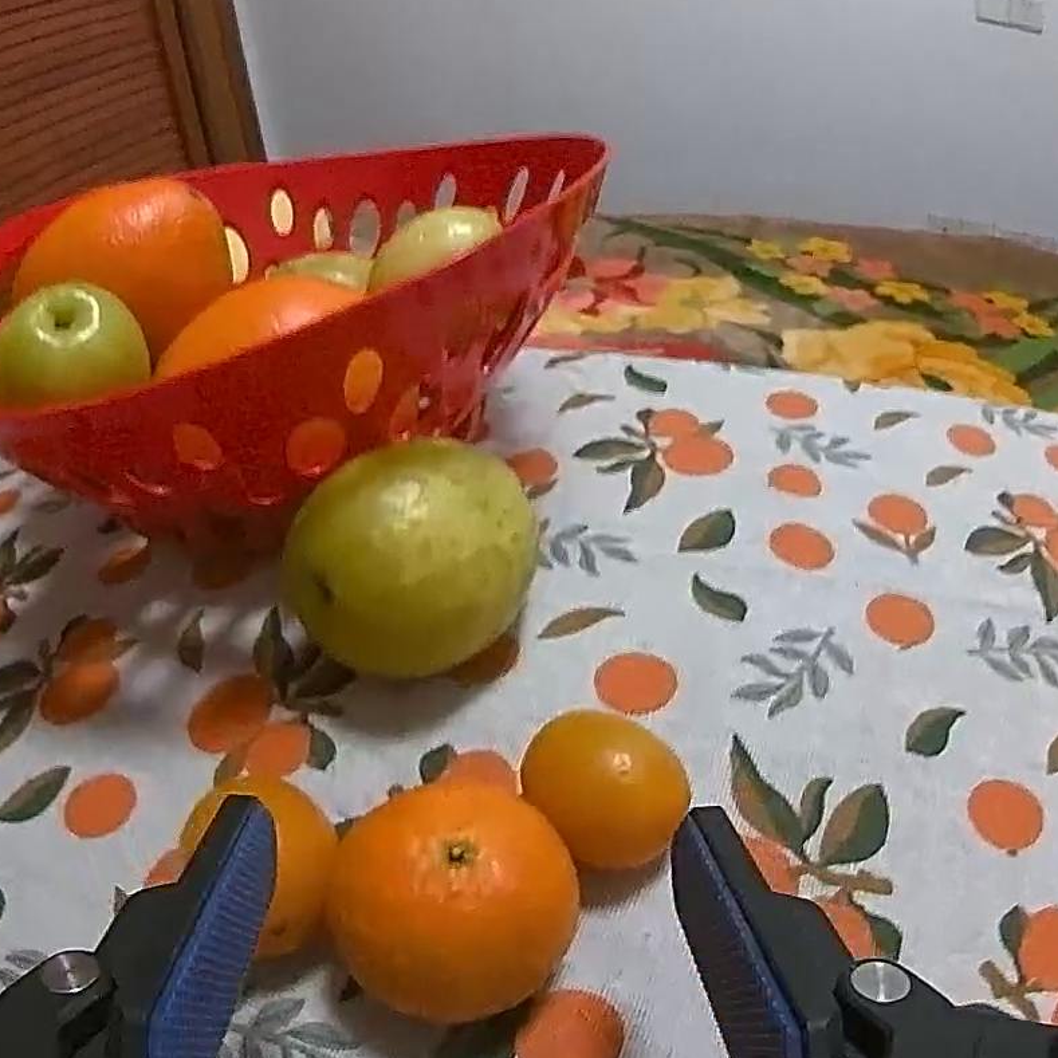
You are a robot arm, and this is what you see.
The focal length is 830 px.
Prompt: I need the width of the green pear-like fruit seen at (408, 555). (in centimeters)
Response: About 6.4 cm

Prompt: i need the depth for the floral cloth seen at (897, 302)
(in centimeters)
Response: About 98.0 cm

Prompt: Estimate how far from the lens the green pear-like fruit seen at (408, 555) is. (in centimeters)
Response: About 18.4 cm

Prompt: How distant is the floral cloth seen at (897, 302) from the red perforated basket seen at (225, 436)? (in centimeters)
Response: About 108.8 cm

